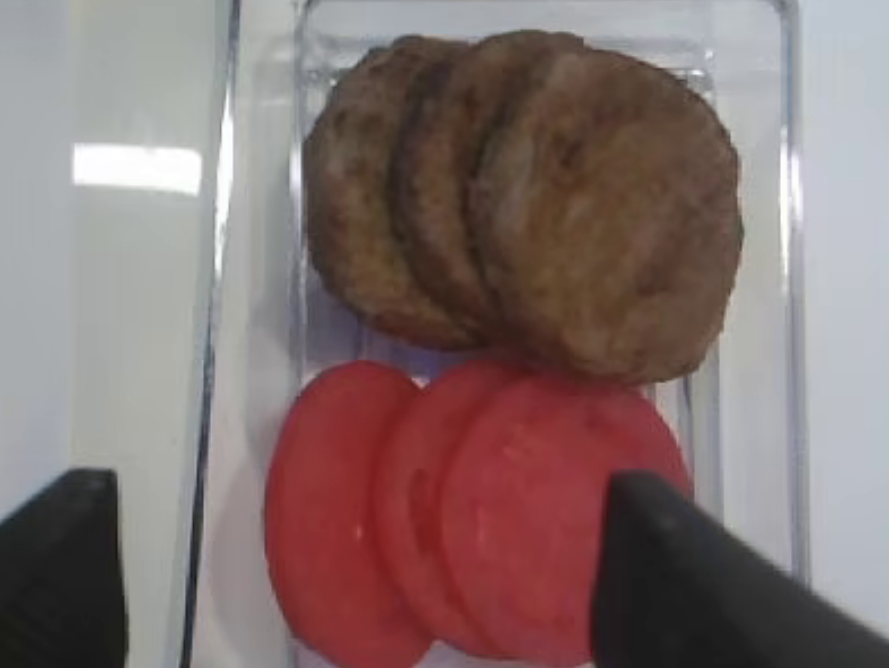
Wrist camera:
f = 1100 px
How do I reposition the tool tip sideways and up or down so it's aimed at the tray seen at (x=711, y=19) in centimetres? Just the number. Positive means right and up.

(10.6, 3.1)

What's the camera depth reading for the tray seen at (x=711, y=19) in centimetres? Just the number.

33.2

